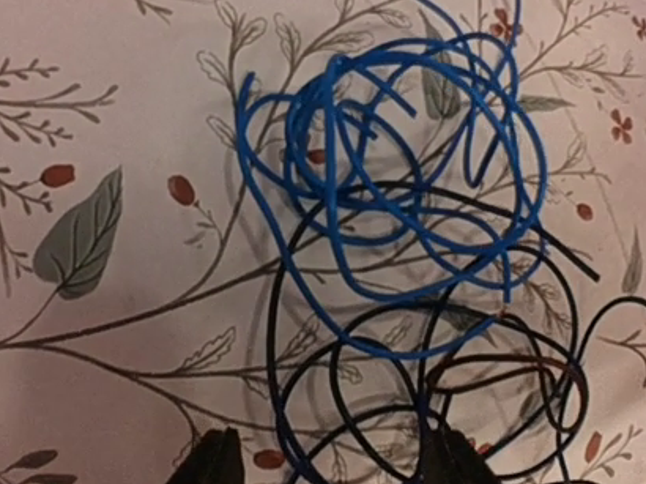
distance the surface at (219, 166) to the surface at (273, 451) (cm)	7.4
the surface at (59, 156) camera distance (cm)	11.8
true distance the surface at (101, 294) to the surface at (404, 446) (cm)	9.0
